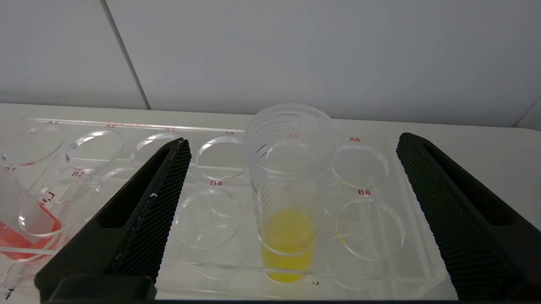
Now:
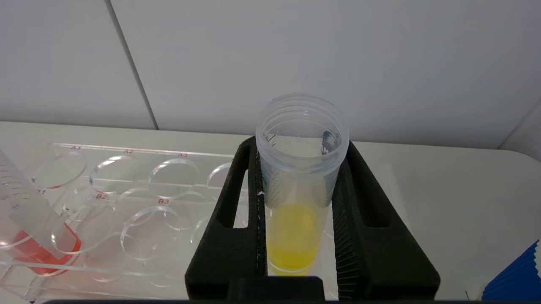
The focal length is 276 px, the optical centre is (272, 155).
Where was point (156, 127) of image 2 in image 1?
[148, 107]
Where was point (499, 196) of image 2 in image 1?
[516, 176]
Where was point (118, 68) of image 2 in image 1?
[103, 41]
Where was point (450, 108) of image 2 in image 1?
[463, 82]
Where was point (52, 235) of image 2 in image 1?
[20, 217]
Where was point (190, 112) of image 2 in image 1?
[183, 90]
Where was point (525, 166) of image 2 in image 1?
out of view
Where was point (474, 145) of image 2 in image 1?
[487, 123]
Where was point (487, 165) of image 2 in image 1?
[502, 143]
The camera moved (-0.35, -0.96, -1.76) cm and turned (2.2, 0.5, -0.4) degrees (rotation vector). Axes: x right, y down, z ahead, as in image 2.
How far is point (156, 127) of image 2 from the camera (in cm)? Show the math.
Match in image 1: (148, 107)
Lens distortion: small
Corrected for the turn = (148, 107) rotated by (-2.2, -0.5, 0.4) degrees = (146, 117)
Disparity in x = 146 - 156 = -10 px
Pixels from centre = 146 - 272 = -126 px
Depth = (focal length * move right - pixels from centre * move ahead) / disparity = (276 * (-0.35) - (-126) * (-1.76)) / (-10) = (-96.6 - 221.76) / (-10) = -318.36 / (-10) = 31.8 cm
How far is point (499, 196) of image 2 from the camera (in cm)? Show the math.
Match in image 1: (516, 176)
Lens distortion: small
Corrected for the turn = (516, 176) rotated by (-2.2, -0.5, 0.4) degrees = (512, 188)
Disparity in x = 512 - 499 = 13 px
Pixels from centre = 512 - 272 = 240 px
Depth = (focal length * move right - pixels from centre * move ahead) / disparity = (276 * (-0.35) - 240 * (-1.76)) / 13 = (-96.6 - (-422.4)) / 13 = 325.8 / 13 = 25.1 cm
